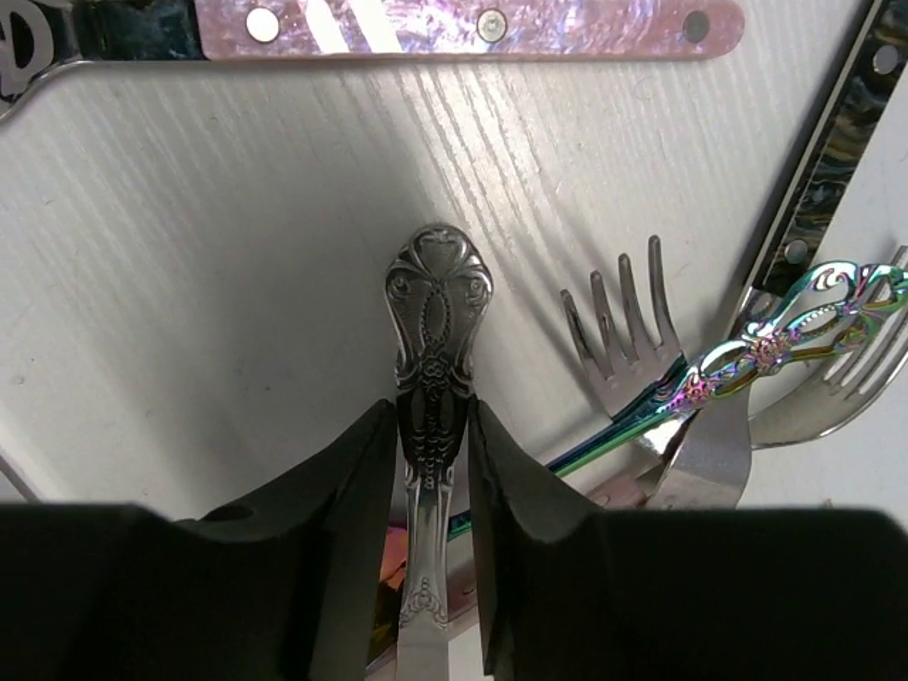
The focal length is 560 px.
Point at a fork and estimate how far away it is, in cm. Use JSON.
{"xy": [849, 382], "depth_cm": 15.5}
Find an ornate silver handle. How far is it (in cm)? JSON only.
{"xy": [440, 280], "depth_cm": 13.3}
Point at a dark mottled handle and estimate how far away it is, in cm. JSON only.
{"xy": [853, 100], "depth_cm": 12.7}
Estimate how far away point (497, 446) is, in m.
0.11
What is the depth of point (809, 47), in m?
0.13
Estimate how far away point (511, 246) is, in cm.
13.8
